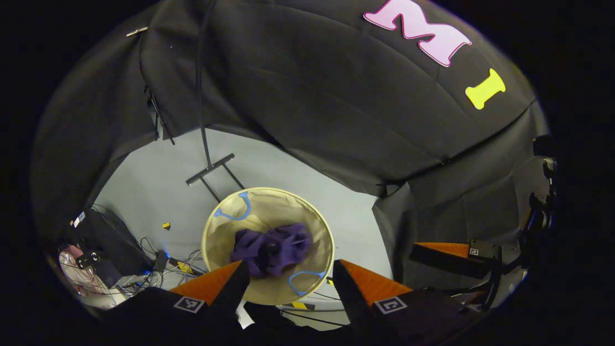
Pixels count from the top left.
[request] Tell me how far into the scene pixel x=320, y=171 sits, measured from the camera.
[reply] ~108.2 centimetres.
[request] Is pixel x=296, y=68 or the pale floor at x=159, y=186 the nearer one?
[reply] Pixel x=296, y=68.
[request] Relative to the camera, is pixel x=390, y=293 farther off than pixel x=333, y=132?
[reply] Nope.
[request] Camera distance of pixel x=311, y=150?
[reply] ~94.3 centimetres.
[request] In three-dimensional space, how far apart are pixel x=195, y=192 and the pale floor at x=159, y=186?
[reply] ~22.3 centimetres.
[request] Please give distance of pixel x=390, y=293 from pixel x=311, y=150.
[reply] ~90.0 centimetres.
